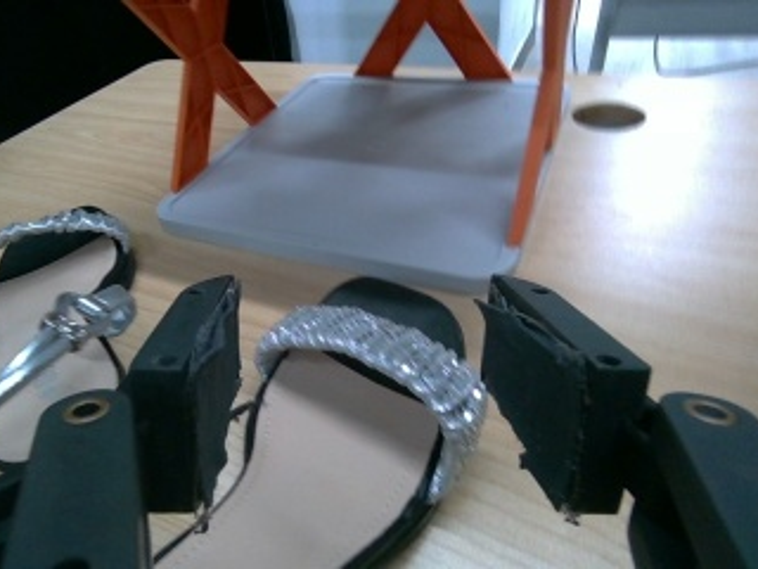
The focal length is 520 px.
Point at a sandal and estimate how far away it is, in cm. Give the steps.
Position in the image: (370, 406)
Endpoints: (251, 411), (437, 501)
Apparent span = √((437 − 251)² + (501 − 411)²) = 207 px
Physical span ≈ 8.2 cm
Distance from the camera = focal length × physical span ÷ apparent span = 520 × 8.2 ÷ 207 = 20.6 cm
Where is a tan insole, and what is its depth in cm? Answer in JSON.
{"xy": [347, 435], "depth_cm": 20.1}
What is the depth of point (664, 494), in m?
0.065
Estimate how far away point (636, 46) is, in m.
1.669
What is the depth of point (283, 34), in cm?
176.9
